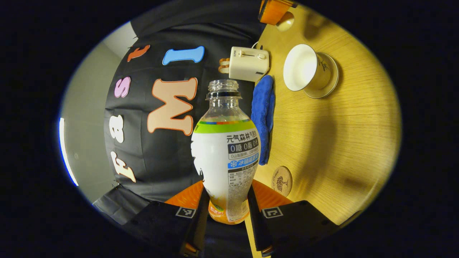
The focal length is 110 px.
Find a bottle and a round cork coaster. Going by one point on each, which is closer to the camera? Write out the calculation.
Bottle: at (225, 138), depth ≈ 7.2 cm
Round cork coaster: at (281, 182), depth ≈ 21.9 cm
Comparison: 7.2 < 21.9
Closer: bottle
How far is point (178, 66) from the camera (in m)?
0.539
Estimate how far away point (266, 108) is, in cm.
32.9
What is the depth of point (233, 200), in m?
0.090
